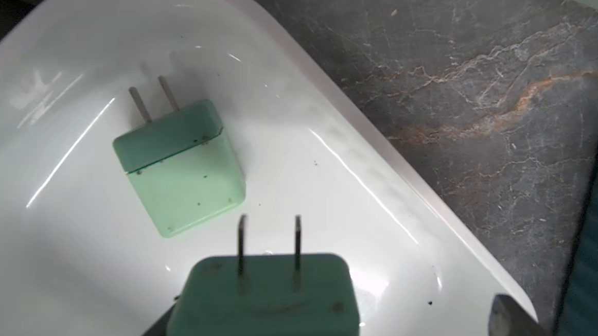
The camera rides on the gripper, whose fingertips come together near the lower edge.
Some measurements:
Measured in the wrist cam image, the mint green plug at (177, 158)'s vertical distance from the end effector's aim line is 1.5 cm up.
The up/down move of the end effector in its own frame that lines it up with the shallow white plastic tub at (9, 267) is 2.8 cm down.
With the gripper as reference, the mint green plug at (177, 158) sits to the left.
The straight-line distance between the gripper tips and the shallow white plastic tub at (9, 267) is 15.3 cm.
